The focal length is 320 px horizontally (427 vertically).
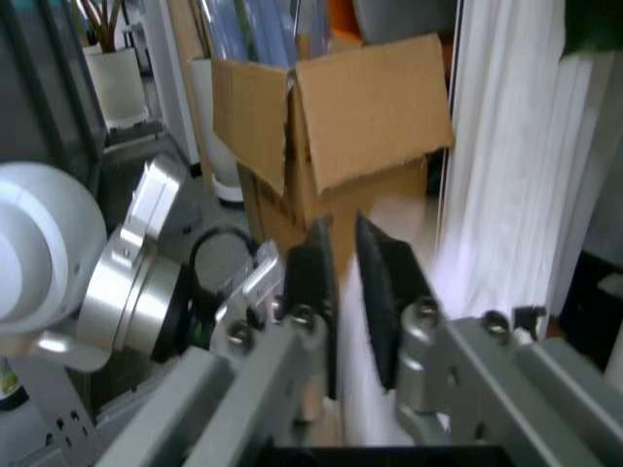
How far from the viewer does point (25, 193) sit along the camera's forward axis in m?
0.204

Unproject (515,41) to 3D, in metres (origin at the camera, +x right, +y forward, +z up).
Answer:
(0.341, 0.504, 0.237)

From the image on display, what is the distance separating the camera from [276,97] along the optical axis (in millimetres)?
586

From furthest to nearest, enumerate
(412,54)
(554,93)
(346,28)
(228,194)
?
(228,194) > (346,28) > (412,54) > (554,93)

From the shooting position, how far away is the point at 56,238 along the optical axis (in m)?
0.208

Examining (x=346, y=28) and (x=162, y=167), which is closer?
(x=162, y=167)

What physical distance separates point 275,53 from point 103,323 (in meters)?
0.834

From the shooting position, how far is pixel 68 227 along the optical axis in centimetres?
21.5

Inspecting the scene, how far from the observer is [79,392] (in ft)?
1.963

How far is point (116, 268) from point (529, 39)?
621mm

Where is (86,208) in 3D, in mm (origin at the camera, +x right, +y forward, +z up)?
(-168, 233, 14)

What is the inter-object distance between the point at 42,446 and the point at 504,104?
1.028 metres

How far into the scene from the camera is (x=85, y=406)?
24.07 inches

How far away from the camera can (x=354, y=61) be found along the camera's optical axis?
22.61 inches

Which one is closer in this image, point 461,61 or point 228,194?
point 461,61

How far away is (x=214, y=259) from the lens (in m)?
1.185

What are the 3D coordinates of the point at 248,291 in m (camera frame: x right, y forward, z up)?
(-0.050, 0.264, -0.036)

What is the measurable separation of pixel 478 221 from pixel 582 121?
0.200 metres

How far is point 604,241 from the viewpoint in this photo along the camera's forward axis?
84.8cm

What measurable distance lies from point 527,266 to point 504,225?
0.256 ft

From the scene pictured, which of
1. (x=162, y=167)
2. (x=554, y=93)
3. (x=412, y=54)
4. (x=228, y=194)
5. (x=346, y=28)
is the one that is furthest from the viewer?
(x=228, y=194)

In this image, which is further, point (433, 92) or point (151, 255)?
point (433, 92)
